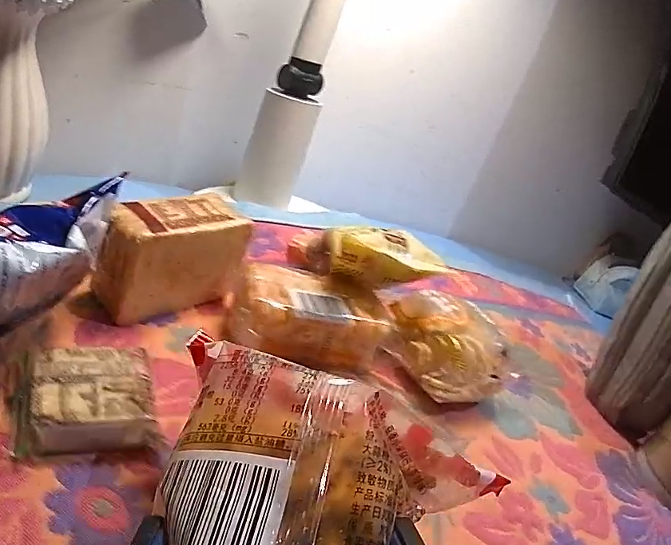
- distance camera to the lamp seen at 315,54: 0.362 m.
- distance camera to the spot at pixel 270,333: 0.229 m.
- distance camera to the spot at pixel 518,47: 0.486 m.
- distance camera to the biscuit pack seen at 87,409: 0.155 m.
